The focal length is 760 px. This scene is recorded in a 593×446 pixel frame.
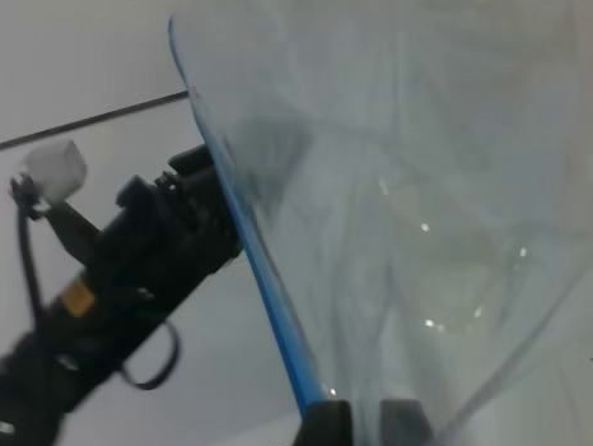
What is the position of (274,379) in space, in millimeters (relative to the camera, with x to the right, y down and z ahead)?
(-22, 152, 745)

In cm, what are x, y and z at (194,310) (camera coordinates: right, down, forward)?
(-9.3, 8.0, 70.2)

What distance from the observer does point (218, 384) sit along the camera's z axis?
2.408 ft

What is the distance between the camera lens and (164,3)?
0.616 metres

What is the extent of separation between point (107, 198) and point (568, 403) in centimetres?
41.4

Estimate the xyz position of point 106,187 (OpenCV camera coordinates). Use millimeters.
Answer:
(-159, -29, 655)

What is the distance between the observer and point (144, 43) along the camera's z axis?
62.2 centimetres

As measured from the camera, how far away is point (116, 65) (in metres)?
0.624

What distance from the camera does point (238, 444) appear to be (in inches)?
32.06

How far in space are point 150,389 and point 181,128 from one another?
10.01 inches

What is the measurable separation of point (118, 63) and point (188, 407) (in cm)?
32.5

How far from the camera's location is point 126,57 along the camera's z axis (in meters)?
0.623

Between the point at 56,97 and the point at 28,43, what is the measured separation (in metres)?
0.043

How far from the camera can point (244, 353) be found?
72.8 cm

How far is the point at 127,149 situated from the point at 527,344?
14.84 inches

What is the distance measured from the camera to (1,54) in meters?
0.607

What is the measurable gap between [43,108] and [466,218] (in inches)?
14.38

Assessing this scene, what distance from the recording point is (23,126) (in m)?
0.627
